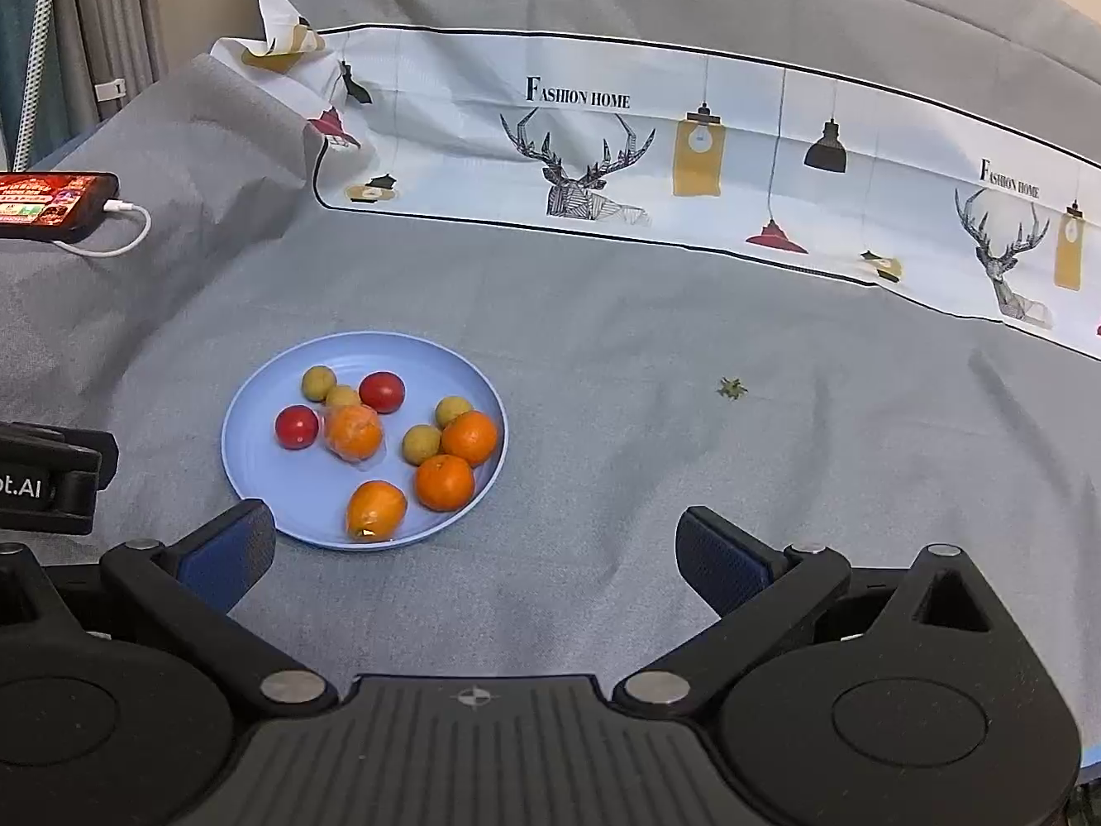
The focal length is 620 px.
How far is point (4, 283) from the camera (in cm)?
30.8
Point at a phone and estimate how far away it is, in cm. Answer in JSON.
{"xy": [30, 205], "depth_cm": 36.1}
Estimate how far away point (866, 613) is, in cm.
7.5
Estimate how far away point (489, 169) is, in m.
0.734
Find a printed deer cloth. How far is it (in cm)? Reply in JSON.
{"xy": [838, 175], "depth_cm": 65.3}
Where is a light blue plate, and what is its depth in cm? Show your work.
Pixel: (306, 485)
Endpoints: (221, 441), (507, 441)
Span in pixels = 507 - 221 = 286 px
Real span ≈ 19.9 cm
Depth = focal length × real span / span in pixels = 620 × 19.9 / 286 = 43.1 cm
